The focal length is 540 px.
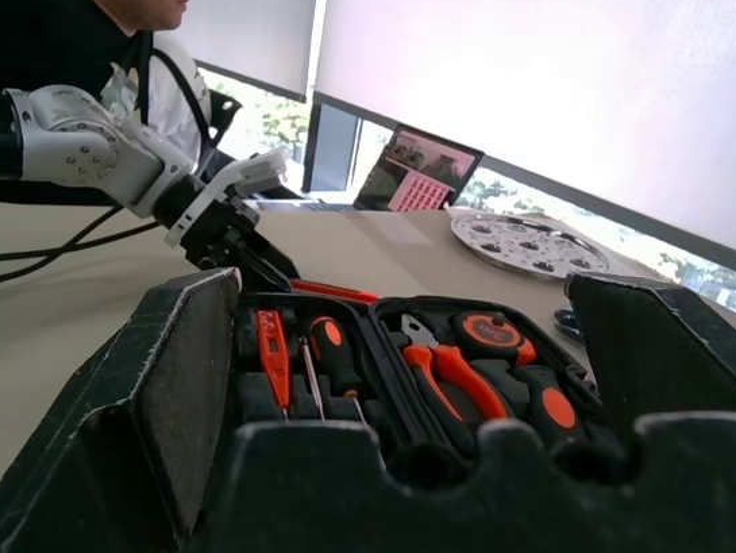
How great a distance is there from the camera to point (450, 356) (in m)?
0.377

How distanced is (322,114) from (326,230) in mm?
1035

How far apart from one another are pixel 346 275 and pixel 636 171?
0.609 m

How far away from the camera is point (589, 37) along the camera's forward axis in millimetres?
938

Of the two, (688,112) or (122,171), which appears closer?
(122,171)

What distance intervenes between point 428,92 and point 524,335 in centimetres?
97.9

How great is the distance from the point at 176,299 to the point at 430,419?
25.8 centimetres

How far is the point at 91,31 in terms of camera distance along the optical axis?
0.833 metres

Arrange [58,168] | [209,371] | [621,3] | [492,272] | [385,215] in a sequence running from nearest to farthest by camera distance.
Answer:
[209,371] → [58,168] → [492,272] → [385,215] → [621,3]

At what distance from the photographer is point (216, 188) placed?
404 mm

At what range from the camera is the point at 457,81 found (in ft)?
3.954

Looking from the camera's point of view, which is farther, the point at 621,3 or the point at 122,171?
the point at 621,3

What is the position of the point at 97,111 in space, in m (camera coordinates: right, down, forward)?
(-0.188, -0.115, 0.370)

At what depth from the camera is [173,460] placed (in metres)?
0.066

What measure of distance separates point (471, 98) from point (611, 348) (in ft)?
3.872

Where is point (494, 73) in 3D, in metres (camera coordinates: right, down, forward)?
(0.270, -0.430, 1.122)

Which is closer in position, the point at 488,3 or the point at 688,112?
the point at 688,112

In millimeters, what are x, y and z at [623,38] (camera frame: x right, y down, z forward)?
(432, -402, 890)

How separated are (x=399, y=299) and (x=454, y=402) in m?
0.120

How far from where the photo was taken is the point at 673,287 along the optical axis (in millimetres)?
76

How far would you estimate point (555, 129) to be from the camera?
101.1 cm

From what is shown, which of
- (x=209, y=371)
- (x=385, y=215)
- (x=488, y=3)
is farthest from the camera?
(x=488, y=3)

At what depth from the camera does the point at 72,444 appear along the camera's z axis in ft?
0.183
